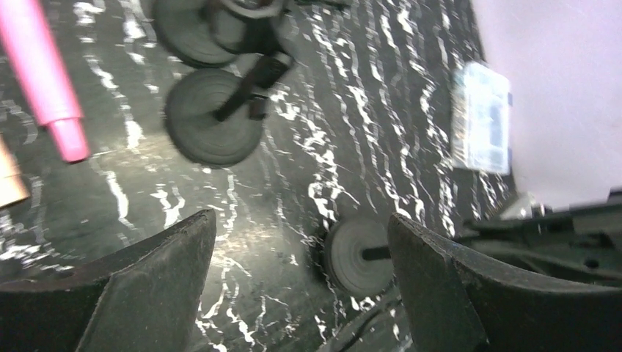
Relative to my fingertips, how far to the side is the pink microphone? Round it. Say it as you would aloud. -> Left twenty-three centimetres
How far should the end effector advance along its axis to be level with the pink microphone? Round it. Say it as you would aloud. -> Seventeen centimetres
